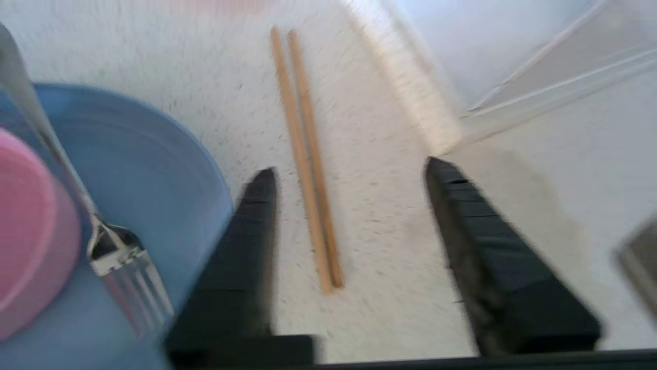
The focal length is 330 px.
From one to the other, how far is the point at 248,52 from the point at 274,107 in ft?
0.19

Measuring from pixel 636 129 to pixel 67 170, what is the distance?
0.61 metres

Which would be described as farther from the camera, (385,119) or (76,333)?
(385,119)

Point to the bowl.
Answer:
(31,241)

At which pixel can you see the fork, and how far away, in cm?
[129,273], 19.7 cm

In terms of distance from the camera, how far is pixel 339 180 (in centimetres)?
26.5

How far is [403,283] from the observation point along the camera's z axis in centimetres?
24.9

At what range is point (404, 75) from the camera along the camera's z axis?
0.988ft

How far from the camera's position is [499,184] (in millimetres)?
317

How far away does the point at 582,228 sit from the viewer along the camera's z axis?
334mm

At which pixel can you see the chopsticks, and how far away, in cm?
(308, 159), 26.4 cm

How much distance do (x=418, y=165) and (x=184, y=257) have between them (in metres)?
0.20

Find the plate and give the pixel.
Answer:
(144, 169)

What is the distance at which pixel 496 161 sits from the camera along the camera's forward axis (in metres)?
0.33

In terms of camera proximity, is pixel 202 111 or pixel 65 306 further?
pixel 202 111

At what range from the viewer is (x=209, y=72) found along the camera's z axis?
27.0cm

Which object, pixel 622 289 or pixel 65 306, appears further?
pixel 622 289

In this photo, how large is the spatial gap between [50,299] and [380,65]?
30.6 centimetres

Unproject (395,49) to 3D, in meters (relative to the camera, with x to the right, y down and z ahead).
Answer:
(0.060, -0.127, 0.301)

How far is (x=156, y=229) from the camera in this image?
209mm

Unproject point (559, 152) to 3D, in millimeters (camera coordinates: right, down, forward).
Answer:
(253, -42, 365)
